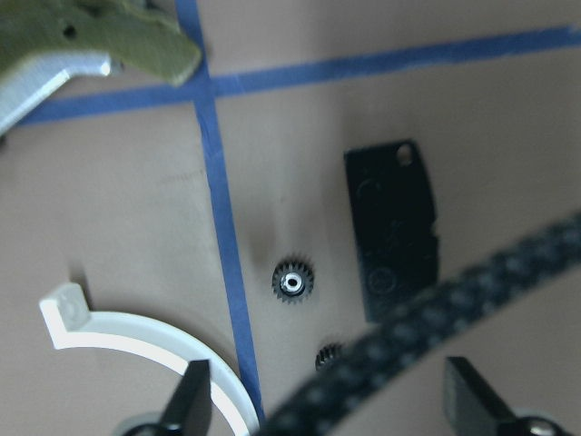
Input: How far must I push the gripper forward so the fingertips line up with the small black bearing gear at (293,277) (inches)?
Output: Roughly 2.3 in ahead of the tips.
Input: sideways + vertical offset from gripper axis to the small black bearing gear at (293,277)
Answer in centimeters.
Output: It's 1.3 cm left and 2.1 cm up in the gripper's frame.
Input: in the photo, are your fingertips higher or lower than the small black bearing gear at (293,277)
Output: The fingertips are lower in the photo.
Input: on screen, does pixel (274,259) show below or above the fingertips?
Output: Pixel (274,259) appears above the fingertips in the photo.
